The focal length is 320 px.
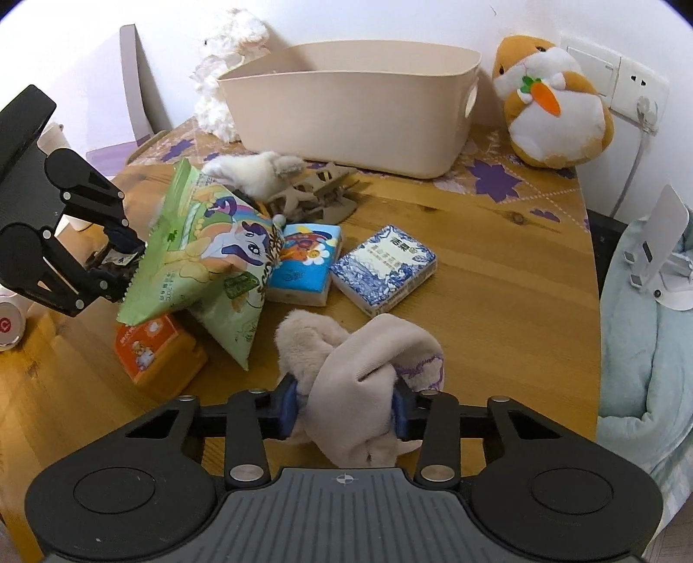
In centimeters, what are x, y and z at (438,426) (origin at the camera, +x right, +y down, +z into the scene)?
(2.4, 3.1, 7.6)

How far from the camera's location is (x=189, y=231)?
168 mm

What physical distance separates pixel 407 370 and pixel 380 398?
2.3 centimetres

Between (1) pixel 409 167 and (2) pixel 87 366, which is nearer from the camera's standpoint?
(2) pixel 87 366

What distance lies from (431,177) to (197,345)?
0.872 feet

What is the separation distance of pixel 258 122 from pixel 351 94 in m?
0.135

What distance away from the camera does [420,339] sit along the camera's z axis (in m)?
0.127

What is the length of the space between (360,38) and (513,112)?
0.815ft

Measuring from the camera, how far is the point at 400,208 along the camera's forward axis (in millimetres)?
291

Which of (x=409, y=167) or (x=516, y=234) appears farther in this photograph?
(x=409, y=167)

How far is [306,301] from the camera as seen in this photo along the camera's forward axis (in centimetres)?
22.9

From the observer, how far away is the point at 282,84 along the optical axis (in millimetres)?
263

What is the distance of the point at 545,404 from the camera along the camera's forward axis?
172 millimetres

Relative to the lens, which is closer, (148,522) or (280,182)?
(148,522)

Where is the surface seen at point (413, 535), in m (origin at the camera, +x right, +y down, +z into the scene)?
(0.011, 0.037, 0.041)

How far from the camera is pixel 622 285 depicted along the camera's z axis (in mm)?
270

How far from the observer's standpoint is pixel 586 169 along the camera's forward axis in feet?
1.126

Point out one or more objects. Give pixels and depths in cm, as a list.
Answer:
- open beige plastic storage bin [347, 117]: 27.4 cm
